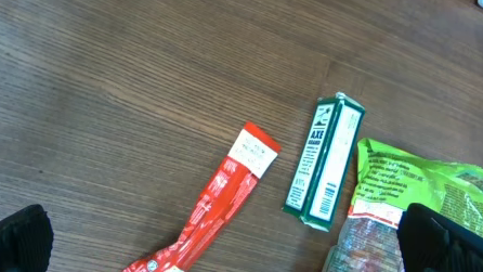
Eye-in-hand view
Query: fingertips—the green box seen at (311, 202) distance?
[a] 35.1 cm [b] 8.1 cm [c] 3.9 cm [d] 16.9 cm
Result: [d] 16.9 cm
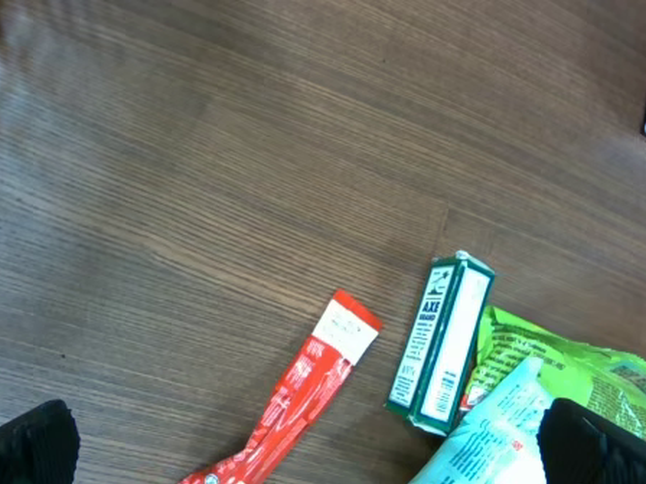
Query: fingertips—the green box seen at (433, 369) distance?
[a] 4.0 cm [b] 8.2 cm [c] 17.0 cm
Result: [c] 17.0 cm
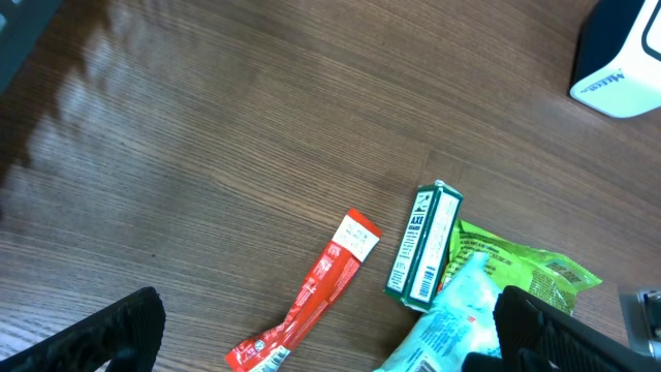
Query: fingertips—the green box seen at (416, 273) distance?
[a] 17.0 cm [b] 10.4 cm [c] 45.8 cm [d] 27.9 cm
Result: [a] 17.0 cm
